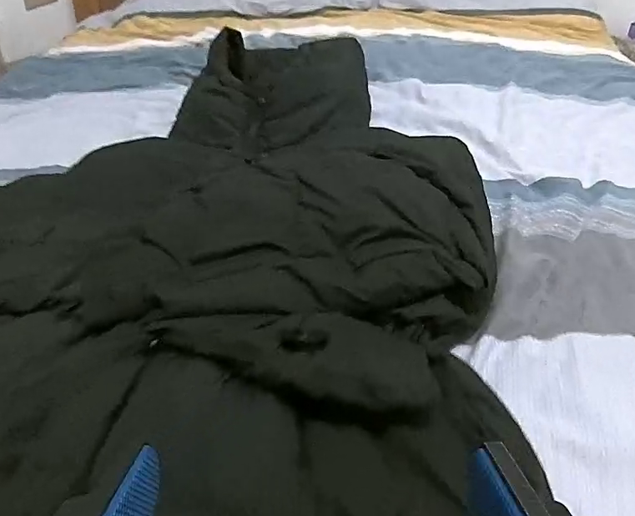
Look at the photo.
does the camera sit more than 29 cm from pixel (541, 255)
yes
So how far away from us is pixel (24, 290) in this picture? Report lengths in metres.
0.37 m
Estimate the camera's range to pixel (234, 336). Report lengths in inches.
12 in
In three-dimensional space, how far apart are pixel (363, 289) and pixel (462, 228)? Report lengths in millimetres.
97 mm
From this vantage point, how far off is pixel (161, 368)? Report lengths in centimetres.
30 cm
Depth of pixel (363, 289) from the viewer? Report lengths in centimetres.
34 cm
